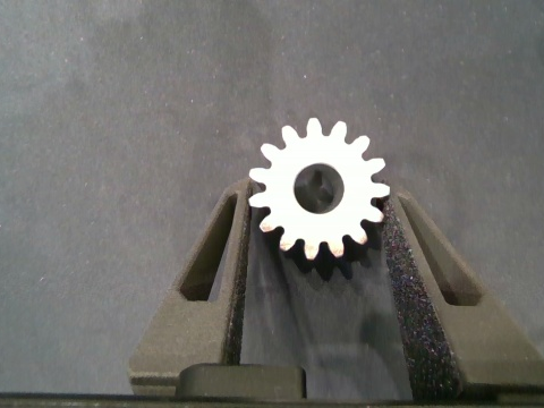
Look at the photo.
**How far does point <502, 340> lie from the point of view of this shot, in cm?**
6.9 cm.

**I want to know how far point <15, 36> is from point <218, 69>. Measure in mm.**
78 mm.

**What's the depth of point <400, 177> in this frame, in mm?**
137 mm.

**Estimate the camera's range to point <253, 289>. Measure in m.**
0.139 m.

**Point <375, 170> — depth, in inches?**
4.5 in.

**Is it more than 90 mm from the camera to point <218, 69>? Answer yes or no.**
Yes.

